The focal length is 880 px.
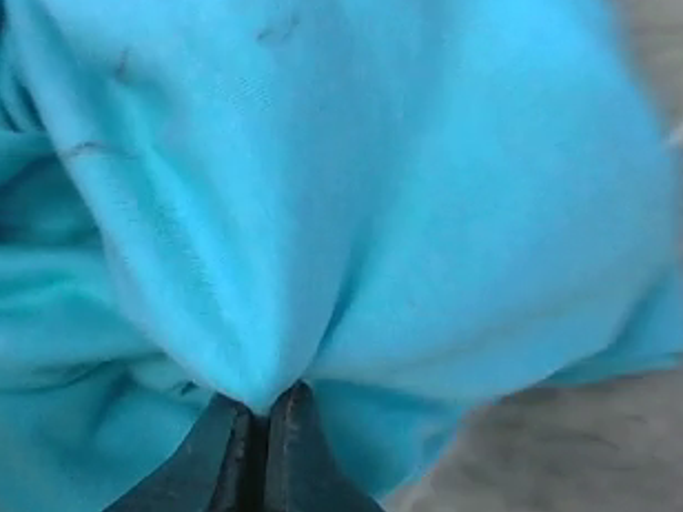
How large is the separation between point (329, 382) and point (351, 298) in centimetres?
1.7

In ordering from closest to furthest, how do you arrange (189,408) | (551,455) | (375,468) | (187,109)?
(187,109) → (375,468) → (189,408) → (551,455)

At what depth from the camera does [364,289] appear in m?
0.148

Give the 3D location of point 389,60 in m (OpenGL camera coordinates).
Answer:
(0.008, 0.034, -0.154)

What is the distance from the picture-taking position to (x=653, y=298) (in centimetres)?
19.5

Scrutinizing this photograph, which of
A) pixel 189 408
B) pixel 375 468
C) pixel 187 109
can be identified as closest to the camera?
pixel 187 109

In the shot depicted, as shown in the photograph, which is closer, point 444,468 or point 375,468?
point 375,468

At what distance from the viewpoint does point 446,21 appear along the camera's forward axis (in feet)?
0.525

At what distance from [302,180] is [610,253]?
0.206 ft

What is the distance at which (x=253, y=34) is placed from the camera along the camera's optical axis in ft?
0.466

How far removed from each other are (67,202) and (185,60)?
0.057 metres

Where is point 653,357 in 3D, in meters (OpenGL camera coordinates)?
(0.070, -0.023, -0.200)

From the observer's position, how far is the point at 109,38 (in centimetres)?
14.5

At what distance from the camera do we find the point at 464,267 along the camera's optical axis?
152 millimetres

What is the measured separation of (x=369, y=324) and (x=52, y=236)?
0.078 meters

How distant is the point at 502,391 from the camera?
168 mm

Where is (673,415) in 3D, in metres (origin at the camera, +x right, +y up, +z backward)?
(0.079, -0.039, -0.211)

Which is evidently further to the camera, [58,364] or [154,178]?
[58,364]

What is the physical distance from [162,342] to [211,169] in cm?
2.9

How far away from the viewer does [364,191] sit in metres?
0.149

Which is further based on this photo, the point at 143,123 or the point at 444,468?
the point at 444,468

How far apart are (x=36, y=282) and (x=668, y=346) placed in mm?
138

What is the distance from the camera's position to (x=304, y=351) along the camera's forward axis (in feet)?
0.454
